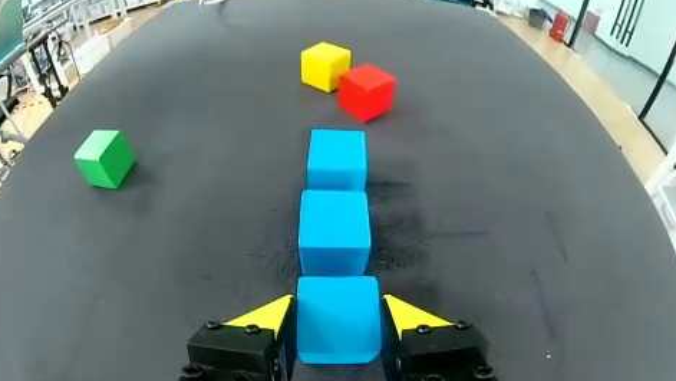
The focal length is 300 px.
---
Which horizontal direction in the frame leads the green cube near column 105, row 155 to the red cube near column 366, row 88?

right

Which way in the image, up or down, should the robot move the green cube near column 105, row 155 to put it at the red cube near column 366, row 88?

up

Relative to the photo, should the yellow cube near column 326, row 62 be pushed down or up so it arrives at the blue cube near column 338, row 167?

down

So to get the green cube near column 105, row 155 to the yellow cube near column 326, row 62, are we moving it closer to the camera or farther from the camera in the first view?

farther

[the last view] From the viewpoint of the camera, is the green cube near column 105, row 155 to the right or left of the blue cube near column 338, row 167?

left

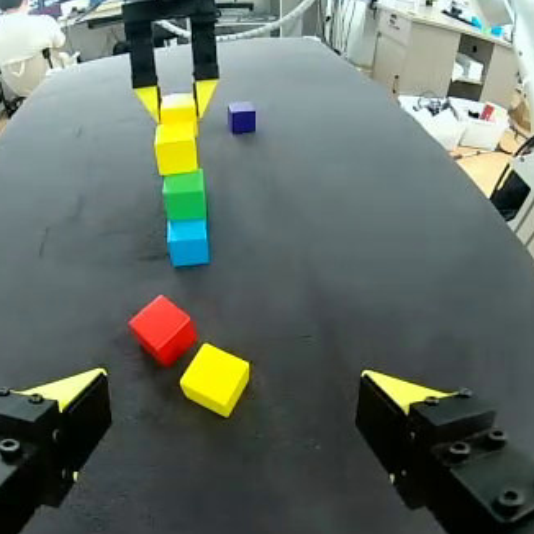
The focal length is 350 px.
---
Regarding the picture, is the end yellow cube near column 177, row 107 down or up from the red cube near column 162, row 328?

up

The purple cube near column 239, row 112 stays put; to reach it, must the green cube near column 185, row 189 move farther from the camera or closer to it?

farther

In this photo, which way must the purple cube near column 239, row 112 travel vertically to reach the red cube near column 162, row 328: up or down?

down

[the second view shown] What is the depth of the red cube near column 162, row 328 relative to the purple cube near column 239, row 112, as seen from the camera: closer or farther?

closer

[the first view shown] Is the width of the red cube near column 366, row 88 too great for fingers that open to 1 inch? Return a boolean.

true

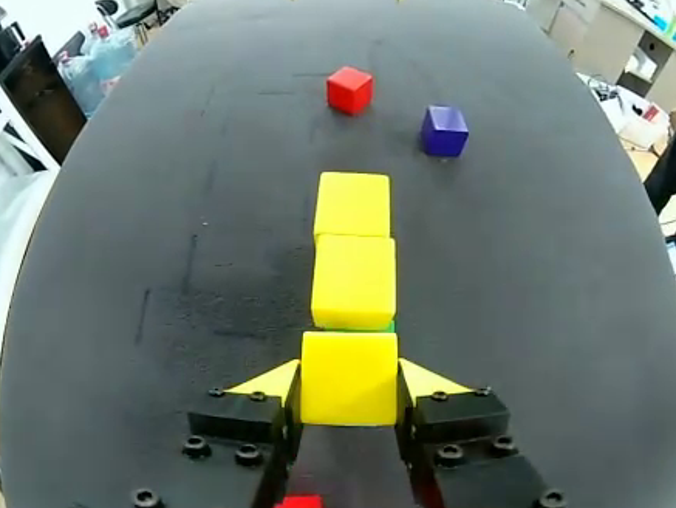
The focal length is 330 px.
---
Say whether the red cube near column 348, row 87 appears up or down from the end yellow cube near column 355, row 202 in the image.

up

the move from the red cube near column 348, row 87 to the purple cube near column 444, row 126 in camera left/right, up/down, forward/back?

right by 3.0 inches; down by 1.6 inches; back by 0.8 inches

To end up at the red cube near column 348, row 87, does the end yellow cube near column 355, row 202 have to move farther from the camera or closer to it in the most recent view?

farther

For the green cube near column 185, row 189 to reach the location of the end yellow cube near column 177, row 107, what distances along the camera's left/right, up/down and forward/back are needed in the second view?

left by 0.5 inches; up by 3.0 inches; forward by 0.8 inches

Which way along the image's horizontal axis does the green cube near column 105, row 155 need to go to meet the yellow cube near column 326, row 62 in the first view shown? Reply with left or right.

right

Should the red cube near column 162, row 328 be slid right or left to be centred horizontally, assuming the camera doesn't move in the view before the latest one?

right

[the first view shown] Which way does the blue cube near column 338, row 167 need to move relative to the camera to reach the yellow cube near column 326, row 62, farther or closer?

farther

